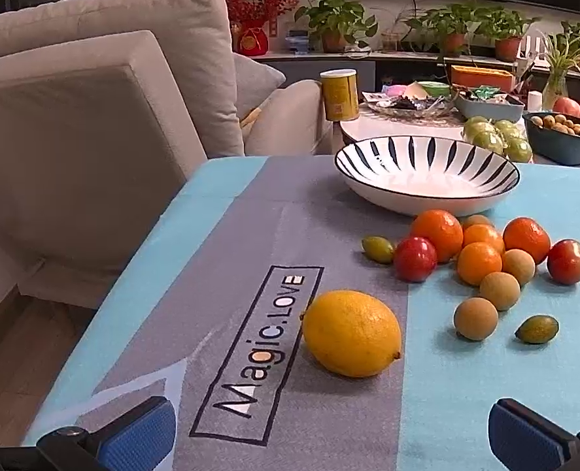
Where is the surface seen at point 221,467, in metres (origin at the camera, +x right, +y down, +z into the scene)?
(-0.033, 0.105, 0.206)

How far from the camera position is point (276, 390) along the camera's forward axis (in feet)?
0.819

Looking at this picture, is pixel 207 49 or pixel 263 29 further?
pixel 263 29

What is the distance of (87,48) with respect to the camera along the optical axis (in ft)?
1.835

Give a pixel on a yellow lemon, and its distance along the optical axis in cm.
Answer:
(352, 333), 24.1 cm

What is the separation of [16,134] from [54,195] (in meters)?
0.152

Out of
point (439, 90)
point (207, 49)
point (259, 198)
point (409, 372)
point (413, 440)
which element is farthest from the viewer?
point (439, 90)

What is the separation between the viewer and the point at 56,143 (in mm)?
656

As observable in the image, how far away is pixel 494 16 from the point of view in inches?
89.50

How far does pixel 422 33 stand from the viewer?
241.0cm

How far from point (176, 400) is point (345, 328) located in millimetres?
98

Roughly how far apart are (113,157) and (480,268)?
0.531m

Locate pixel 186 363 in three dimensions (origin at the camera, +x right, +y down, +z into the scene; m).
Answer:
(-0.061, 0.073, 0.272)

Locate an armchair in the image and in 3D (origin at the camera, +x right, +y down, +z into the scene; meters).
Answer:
(68,112), at (-0.297, -0.169, 0.596)

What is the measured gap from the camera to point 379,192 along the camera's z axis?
1.314 ft

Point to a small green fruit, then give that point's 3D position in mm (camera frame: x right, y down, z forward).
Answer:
[537, 330], at (148, 54, 263)

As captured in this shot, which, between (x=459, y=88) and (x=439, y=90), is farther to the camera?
(x=439, y=90)

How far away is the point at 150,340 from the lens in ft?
0.959

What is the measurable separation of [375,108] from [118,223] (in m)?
0.705

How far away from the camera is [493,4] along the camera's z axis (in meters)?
2.316

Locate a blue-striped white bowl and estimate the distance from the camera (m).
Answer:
(427,173), 0.508 m
